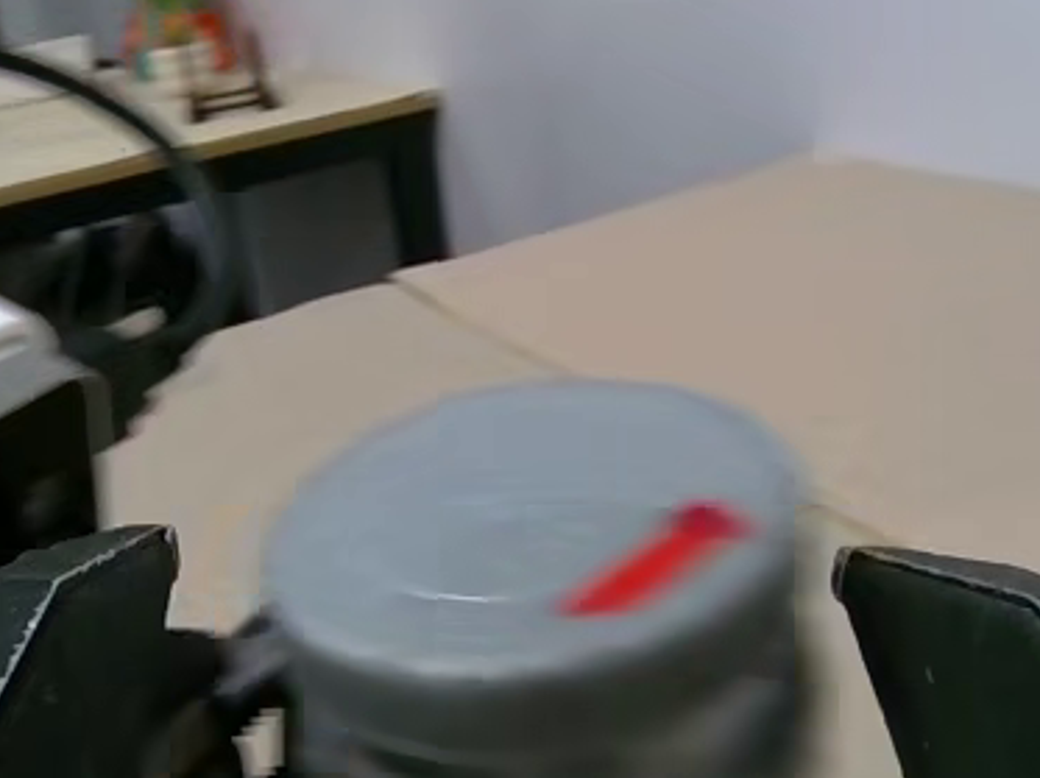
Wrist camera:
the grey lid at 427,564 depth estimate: 4 inches
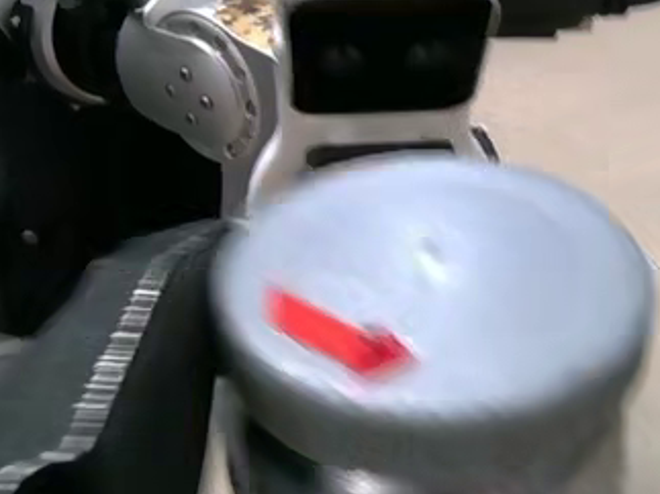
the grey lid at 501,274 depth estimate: 3 inches
